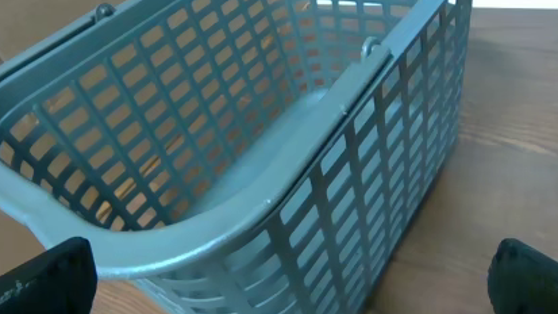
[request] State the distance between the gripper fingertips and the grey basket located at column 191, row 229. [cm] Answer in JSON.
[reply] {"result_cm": 8.8}
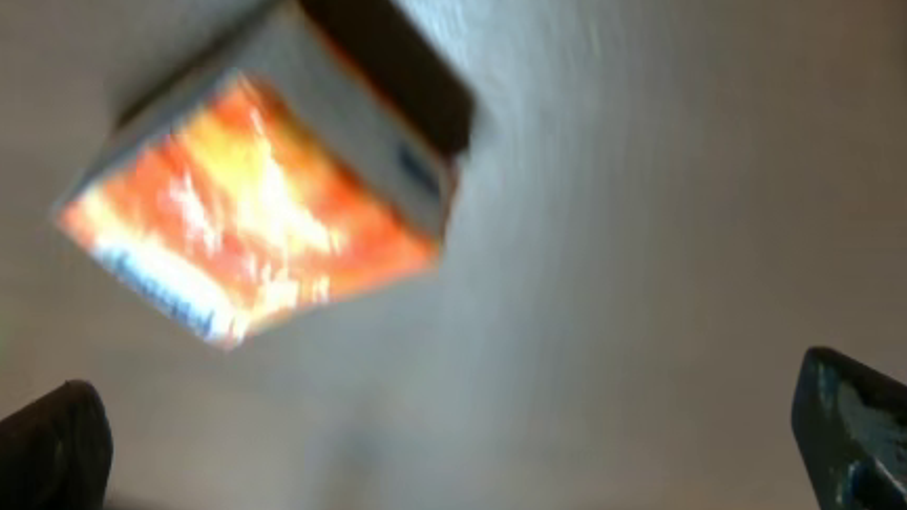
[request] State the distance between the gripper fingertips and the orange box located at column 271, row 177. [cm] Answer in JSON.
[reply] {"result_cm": 5.2}
